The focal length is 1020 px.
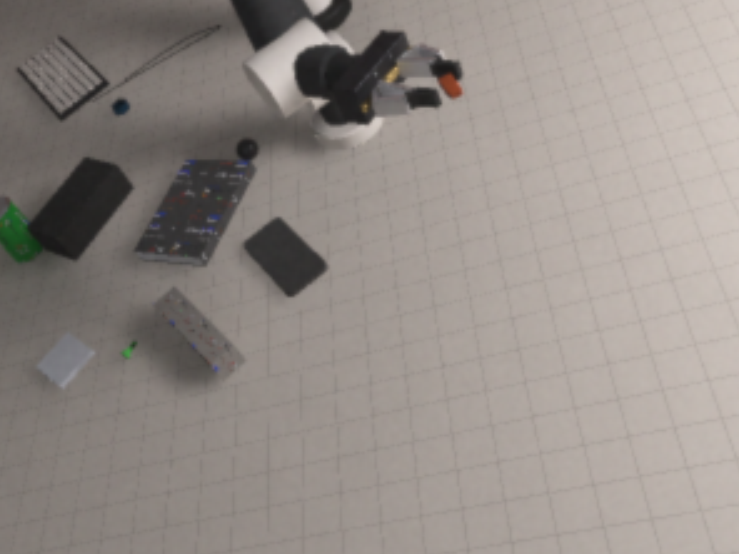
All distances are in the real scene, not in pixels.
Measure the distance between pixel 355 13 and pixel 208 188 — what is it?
1.539ft

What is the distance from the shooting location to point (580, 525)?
1.173 metres

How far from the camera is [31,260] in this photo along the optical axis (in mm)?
1785

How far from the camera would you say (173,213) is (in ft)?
5.560

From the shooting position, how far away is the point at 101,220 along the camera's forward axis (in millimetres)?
1768

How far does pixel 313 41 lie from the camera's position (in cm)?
124.7

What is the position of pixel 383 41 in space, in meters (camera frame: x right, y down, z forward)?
(0.017, -0.282, 1.217)

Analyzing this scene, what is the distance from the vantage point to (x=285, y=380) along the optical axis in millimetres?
1427

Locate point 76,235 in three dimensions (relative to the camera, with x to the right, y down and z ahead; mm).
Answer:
(-510, -69, 1729)

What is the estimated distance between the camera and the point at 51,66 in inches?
85.65

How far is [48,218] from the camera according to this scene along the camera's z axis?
5.713ft

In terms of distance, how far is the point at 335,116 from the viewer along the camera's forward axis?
1644 millimetres

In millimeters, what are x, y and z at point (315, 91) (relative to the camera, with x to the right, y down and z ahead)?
(-65, -227, 1239)
